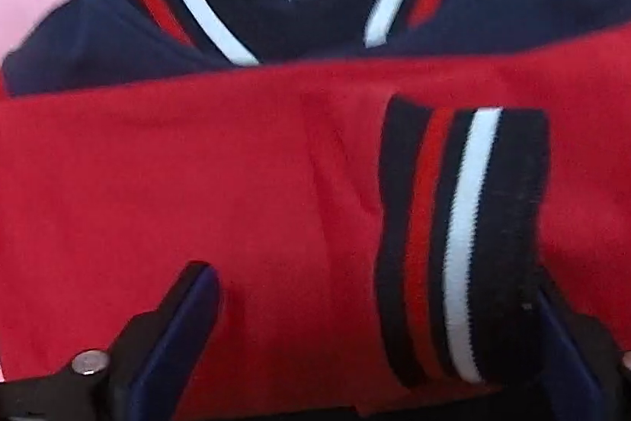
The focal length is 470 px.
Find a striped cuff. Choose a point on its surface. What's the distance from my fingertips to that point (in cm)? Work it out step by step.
Where the fingertips would meet: at (367, 275), depth: about 13.1 cm
Striped cuff: at (462, 175), depth: about 11.0 cm
Ahead = object depth - fingertip depth = 11.0 - 13.1 = -2.1 cm
Right of the fingertips: about 2.3 cm
Down from the fingertips: about -2.9 cm
Straight-line distance = sqrt(ahead^2 + right^2 + down^2) = sqrt((-2.1)^2 + 2.3^2 + (-2.9)^2) = 4.3 cm
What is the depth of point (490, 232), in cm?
10.4
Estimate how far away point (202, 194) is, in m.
0.133
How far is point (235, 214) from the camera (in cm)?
13.0
